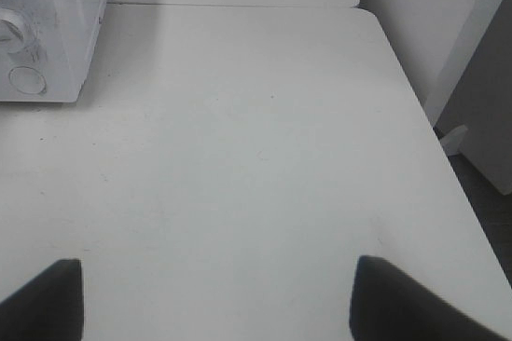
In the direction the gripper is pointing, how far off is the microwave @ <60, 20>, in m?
0.367 m

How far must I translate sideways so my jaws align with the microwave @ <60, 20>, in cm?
Left 14.2 cm

